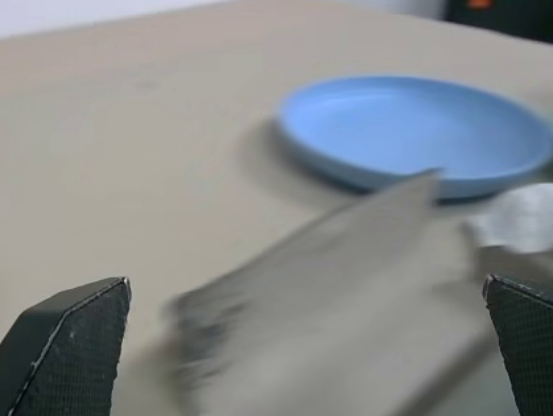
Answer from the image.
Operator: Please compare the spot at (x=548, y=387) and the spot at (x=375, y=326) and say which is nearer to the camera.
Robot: The spot at (x=548, y=387)
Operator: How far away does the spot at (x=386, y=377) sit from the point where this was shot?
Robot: Around 20.2 centimetres
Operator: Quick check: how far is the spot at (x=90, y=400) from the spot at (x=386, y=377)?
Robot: Around 14.8 centimetres
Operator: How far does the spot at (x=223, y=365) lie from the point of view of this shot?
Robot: Around 20.3 centimetres
